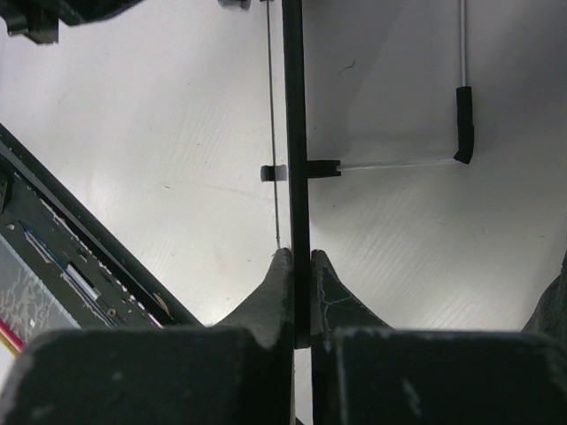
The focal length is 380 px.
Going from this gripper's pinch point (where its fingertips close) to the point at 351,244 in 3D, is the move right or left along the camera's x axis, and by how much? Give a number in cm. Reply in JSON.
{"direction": "right", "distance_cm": 5.0}

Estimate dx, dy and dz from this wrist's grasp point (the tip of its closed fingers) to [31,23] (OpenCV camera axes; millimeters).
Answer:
(-113, -96, 17)

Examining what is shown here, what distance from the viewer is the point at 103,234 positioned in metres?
0.502

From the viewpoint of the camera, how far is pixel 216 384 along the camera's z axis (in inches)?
1.26

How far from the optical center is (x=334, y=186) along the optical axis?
1.065ft

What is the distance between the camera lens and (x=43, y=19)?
0.553 ft

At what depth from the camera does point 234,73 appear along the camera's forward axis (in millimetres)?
362

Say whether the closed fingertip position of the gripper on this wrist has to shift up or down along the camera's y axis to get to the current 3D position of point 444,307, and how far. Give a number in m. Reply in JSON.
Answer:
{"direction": "down", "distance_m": 0.057}

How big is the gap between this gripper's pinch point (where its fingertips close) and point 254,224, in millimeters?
228

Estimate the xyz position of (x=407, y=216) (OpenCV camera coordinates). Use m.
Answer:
(0.098, 0.003, 0.297)

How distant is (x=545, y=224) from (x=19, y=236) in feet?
2.207

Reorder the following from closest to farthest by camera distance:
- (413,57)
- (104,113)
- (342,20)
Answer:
(413,57) → (342,20) → (104,113)

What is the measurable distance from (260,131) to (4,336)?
1.968ft

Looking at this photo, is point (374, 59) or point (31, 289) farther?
point (31, 289)

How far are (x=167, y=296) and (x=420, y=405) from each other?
1.509ft

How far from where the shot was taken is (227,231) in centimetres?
39.4

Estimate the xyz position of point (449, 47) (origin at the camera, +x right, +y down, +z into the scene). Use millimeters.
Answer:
(118, -118, 264)

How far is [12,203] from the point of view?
595 mm

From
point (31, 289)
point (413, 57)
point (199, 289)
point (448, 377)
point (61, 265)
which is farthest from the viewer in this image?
point (31, 289)

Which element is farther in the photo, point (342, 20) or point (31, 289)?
point (31, 289)

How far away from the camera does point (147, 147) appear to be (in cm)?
43.5

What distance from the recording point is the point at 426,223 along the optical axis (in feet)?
0.950

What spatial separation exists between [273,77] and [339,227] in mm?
145

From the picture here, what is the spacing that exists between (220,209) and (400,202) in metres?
0.183

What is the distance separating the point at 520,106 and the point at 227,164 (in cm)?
25.4

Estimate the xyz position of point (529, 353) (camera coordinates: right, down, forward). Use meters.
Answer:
(0.021, 0.012, 0.032)

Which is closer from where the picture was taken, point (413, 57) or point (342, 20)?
point (413, 57)
